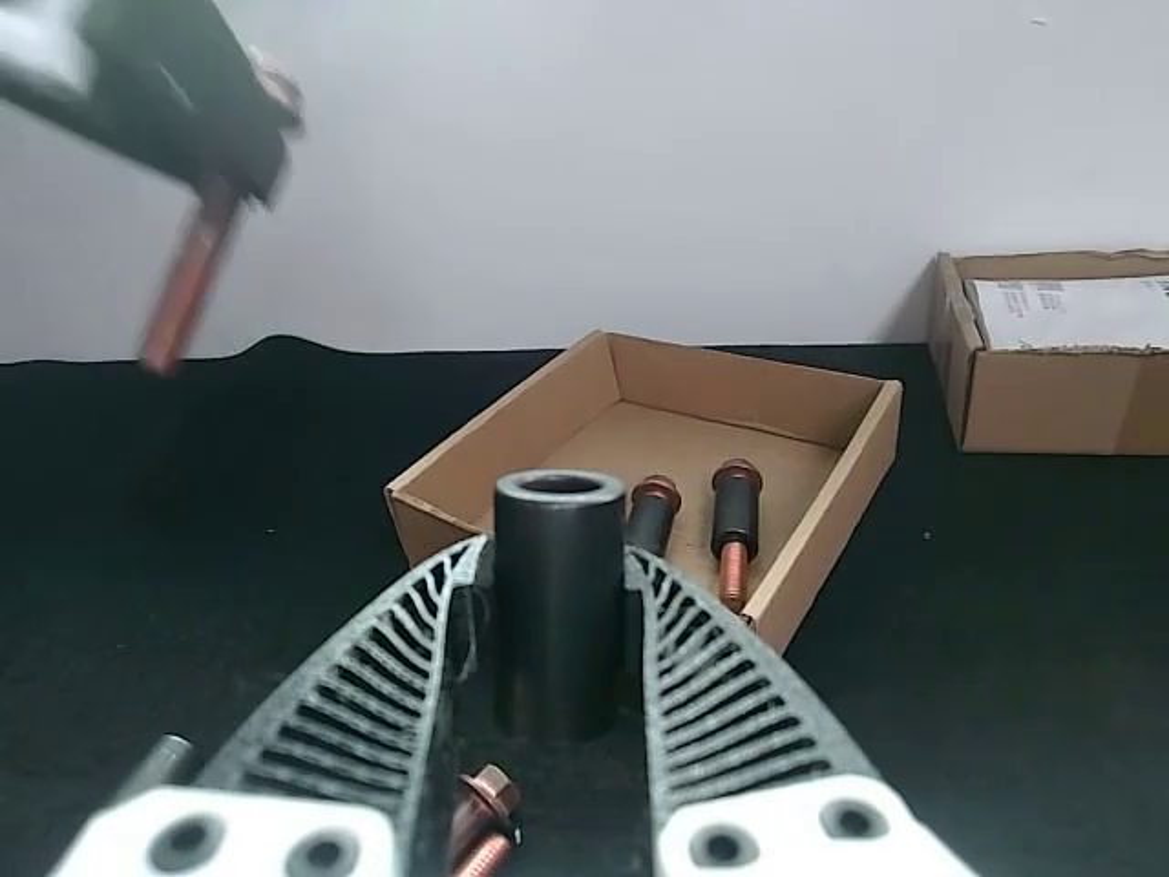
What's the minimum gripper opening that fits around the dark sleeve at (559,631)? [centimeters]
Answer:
1.9 cm
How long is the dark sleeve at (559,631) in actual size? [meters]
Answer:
0.040 m
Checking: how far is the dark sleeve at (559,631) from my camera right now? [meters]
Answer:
0.118 m
